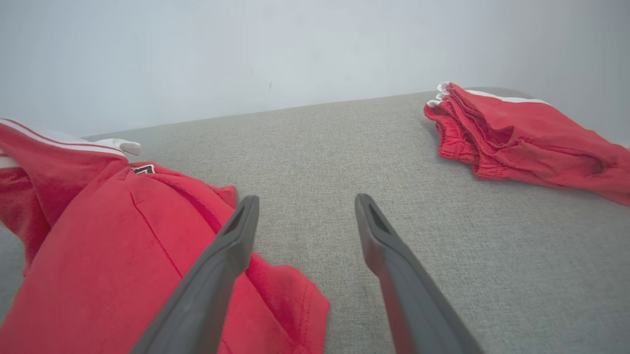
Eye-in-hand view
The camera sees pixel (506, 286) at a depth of 15.4 cm.
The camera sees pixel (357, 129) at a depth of 32.0 cm.
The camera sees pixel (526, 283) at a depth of 15.3 cm.
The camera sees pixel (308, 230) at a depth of 20.5 cm.
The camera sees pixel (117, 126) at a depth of 63.1 cm.
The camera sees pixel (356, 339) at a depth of 14.7 cm.
